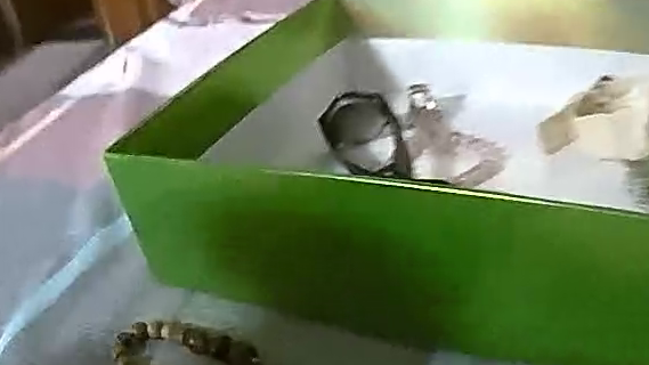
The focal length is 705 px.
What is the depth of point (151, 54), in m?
0.585
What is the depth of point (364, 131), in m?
0.381
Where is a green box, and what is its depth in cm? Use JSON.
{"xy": [480, 268], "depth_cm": 22.4}
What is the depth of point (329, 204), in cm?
23.2
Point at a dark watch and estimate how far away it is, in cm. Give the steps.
Position in the image: (362, 131)
Opposite edges: (332, 153), (400, 127)
Apparent size = sqrt((400 - 332)^2 + (153 - 127)^2) = 73 px
Real size: about 4.1 cm
Depth = focal length * real size / apparent size = 705 * 4.1 / 73 = 39.6 cm
